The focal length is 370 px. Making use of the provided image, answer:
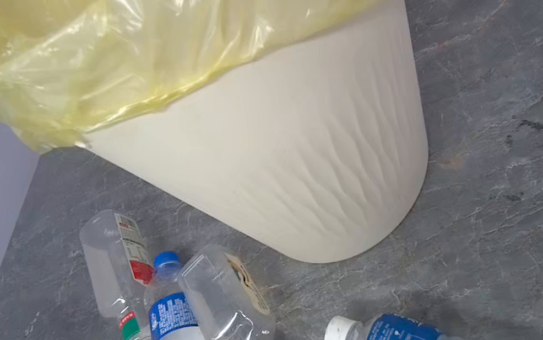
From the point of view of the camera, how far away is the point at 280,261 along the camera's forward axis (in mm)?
413

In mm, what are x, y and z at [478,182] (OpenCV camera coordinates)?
(199, 12, 335)

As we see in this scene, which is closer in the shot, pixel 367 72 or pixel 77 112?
pixel 77 112

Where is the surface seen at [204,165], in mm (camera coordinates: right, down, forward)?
(-36, -1, 215)

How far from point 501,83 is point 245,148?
1.012 ft

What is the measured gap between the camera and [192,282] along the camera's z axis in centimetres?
38.1

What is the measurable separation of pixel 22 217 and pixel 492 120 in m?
0.824

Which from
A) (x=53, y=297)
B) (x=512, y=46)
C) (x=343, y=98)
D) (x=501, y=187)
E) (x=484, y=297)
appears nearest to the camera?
(x=343, y=98)

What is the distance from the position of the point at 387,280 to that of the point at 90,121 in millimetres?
275

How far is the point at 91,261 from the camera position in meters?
0.487

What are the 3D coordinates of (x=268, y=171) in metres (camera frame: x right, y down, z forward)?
(0.000, 0.002, 0.228)

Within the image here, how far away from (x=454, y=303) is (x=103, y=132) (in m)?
0.289

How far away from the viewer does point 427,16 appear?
465mm

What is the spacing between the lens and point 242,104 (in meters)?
0.185

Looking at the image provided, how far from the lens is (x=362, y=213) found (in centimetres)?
30.4

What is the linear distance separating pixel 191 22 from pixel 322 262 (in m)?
0.281

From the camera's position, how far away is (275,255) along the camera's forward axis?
41.9 centimetres

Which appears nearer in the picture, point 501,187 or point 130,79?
point 130,79

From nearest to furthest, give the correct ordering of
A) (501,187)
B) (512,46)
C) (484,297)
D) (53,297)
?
(484,297)
(501,187)
(512,46)
(53,297)

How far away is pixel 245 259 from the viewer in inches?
17.30

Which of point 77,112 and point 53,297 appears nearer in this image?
point 77,112

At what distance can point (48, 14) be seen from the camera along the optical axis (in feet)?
1.002

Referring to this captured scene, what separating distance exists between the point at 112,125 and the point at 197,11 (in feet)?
0.225
